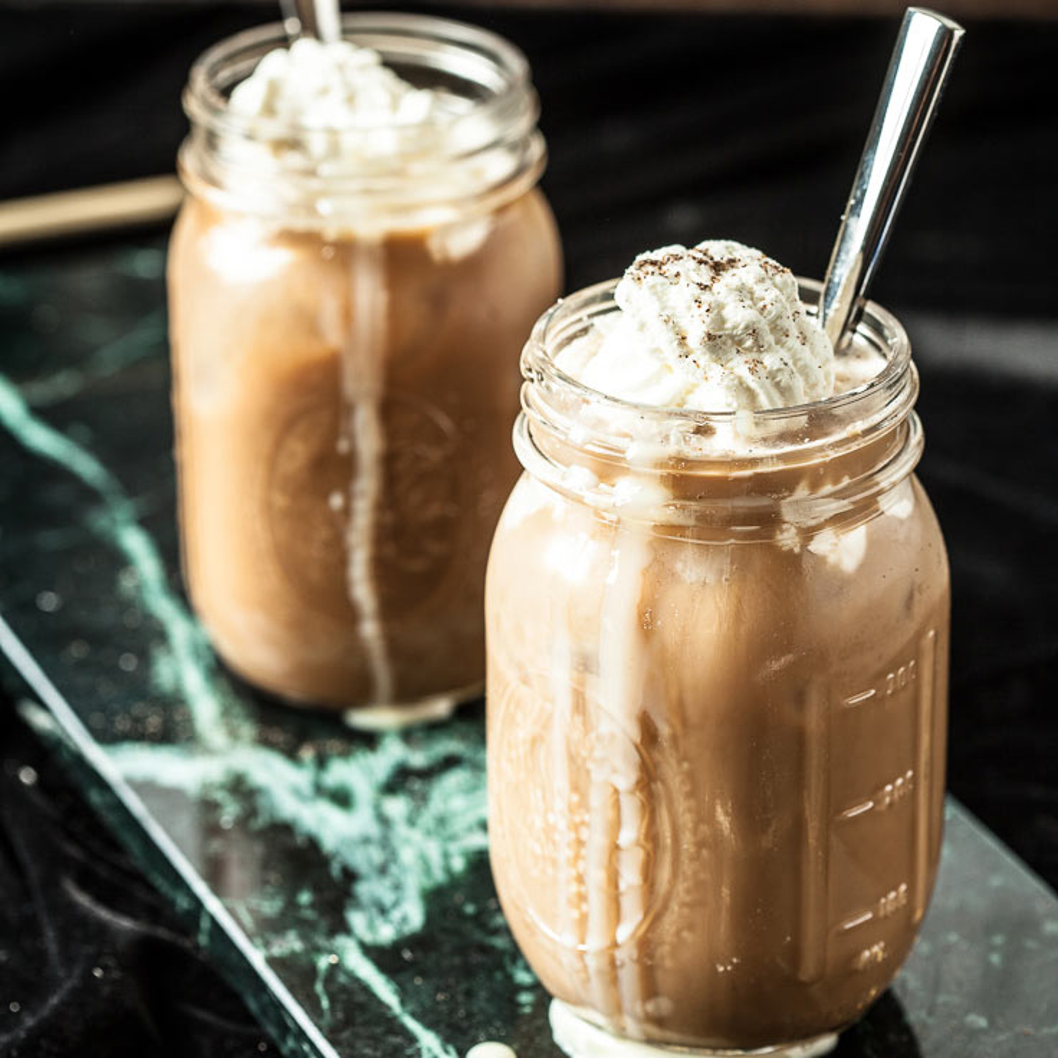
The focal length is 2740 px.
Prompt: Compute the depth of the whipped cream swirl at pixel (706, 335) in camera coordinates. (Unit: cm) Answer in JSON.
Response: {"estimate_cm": 46.6}

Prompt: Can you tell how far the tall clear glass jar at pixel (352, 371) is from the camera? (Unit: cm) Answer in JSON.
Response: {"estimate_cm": 58.5}

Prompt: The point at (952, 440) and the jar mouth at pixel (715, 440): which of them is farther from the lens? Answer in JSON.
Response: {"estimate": "point at (952, 440)"}

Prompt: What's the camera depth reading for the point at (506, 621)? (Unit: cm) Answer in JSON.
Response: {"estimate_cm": 49.1}

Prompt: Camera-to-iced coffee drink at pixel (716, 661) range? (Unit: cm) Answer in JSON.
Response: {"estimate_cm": 46.7}

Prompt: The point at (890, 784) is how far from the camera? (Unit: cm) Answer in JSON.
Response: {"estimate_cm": 48.9}

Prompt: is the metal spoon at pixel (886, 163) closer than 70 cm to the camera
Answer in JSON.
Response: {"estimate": true}

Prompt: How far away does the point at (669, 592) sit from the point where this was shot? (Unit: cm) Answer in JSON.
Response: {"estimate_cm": 46.8}

